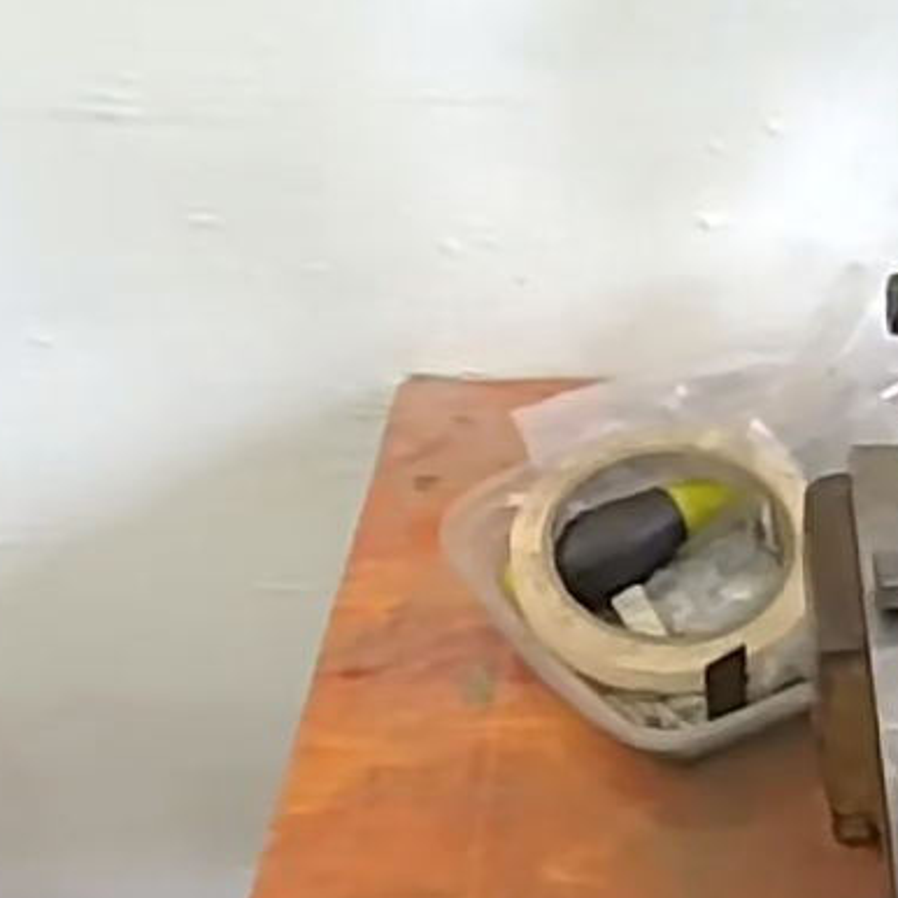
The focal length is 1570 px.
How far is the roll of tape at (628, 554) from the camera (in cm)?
51.3
